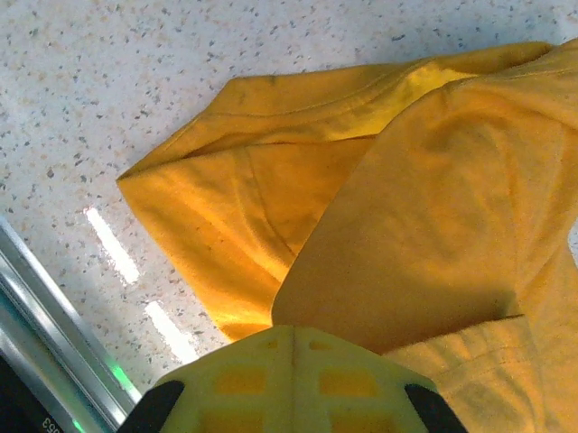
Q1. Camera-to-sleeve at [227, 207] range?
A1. 179 mm

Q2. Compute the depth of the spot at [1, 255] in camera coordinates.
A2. 181 mm

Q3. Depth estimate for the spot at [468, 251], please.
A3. 142 mm

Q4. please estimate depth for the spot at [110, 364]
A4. 197 mm

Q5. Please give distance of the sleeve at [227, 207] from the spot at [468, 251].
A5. 112 mm

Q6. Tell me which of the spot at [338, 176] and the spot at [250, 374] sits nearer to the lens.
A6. the spot at [250, 374]

